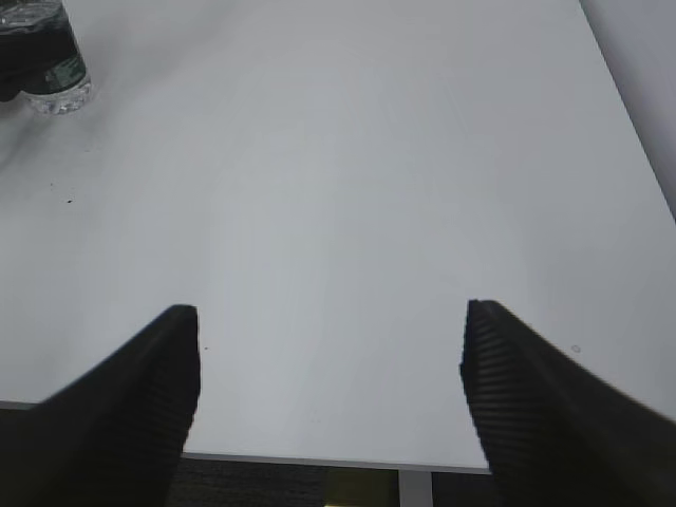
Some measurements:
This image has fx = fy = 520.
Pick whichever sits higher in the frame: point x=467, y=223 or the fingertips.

point x=467, y=223

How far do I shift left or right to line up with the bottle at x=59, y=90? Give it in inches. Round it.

9 inches to the left

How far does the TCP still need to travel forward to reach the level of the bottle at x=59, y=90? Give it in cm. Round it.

38 centimetres

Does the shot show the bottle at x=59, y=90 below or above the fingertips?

above

